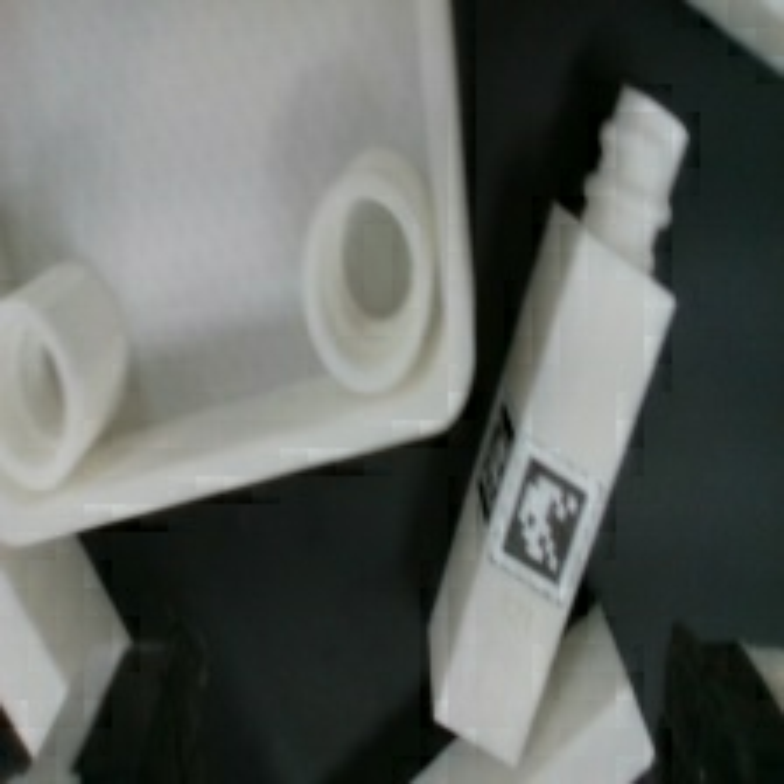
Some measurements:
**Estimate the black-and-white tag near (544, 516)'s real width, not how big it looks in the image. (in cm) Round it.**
about 3 cm

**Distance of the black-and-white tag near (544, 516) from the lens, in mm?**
about 170 mm

